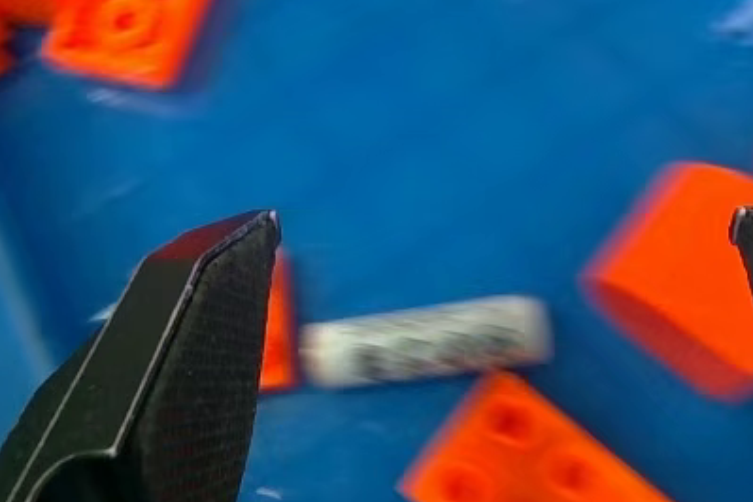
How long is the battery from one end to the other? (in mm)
50 mm, roughly.
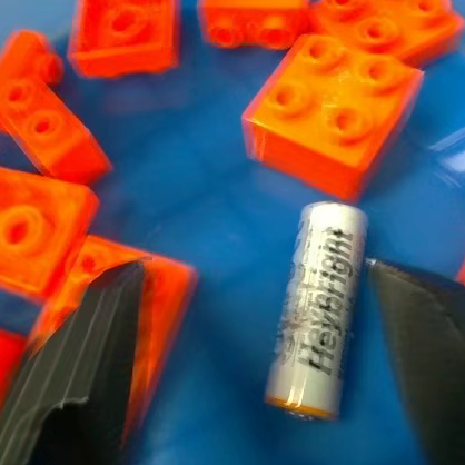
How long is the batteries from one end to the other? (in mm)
50 mm, roughly.
